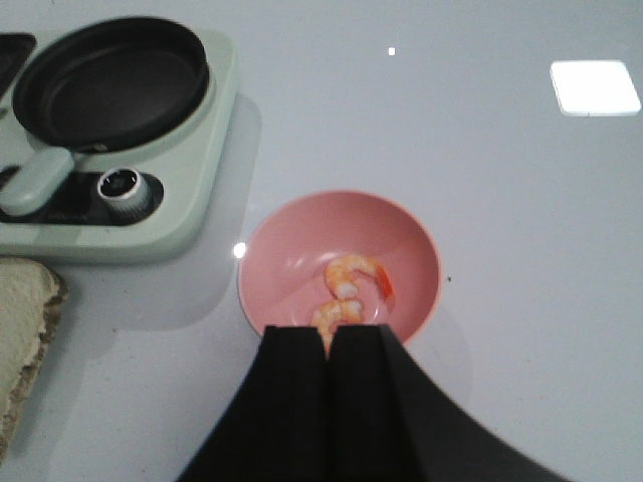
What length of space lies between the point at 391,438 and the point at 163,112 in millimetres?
381

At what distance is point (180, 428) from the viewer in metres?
0.336

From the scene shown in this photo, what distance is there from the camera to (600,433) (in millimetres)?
313

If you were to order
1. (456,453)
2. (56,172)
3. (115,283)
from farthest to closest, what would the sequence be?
(115,283)
(56,172)
(456,453)

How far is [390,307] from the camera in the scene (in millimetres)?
356

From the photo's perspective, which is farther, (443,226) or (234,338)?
(443,226)

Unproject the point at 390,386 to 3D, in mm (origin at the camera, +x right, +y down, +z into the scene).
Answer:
(13, 28, 89)

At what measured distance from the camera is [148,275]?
1.328 feet

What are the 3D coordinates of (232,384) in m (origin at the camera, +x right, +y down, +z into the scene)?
(-0.060, 0.109, 0.350)

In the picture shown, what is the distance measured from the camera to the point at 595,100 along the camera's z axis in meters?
0.477

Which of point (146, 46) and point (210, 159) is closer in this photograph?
point (210, 159)

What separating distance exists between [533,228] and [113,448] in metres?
0.350

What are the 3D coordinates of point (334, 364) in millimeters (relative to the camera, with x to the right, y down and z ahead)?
(3, 27, 100)

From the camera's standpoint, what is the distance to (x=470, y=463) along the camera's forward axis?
0.222 feet

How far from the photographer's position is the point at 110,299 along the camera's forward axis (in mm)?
396

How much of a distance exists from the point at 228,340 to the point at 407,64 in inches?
13.48

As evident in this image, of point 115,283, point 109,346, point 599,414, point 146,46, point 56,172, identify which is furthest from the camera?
point 146,46

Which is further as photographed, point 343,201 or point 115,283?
point 115,283

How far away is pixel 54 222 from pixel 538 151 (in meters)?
0.404

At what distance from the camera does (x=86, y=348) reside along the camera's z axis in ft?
1.225

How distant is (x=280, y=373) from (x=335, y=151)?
0.387 meters

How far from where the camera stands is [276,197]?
0.440 meters

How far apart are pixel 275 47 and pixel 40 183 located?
315 millimetres
